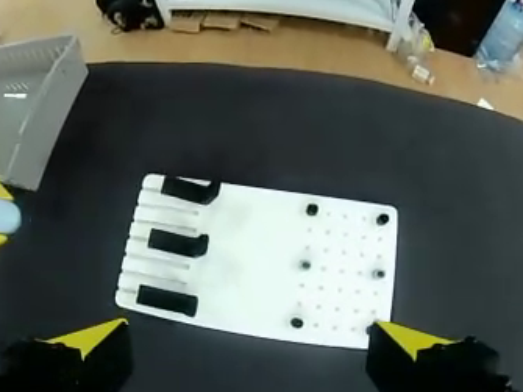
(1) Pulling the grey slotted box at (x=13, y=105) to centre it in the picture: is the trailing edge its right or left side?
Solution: Left.
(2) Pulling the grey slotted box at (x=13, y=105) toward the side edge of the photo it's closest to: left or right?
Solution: Left.
